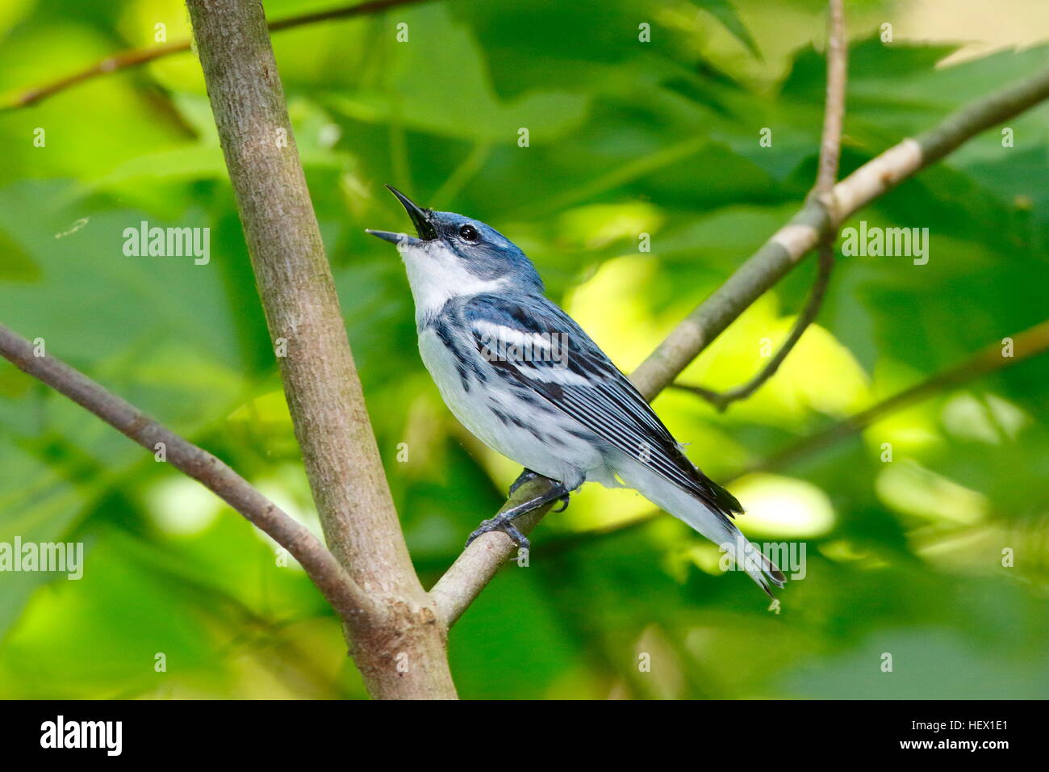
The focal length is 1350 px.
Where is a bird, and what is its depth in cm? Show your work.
Location: (545, 383)
Edge pixels: (388, 185), (769, 594)
Span in pixels = √((769 - 388)² + (594 - 185)²) = 559 px
True span ≈ 11.5 cm
Depth = focal length · true span / span in pixels = 1350 · 11.5 / 559 = 27.8 cm
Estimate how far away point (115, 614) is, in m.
0.247
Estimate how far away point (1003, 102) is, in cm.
27.7
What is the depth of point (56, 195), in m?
0.251
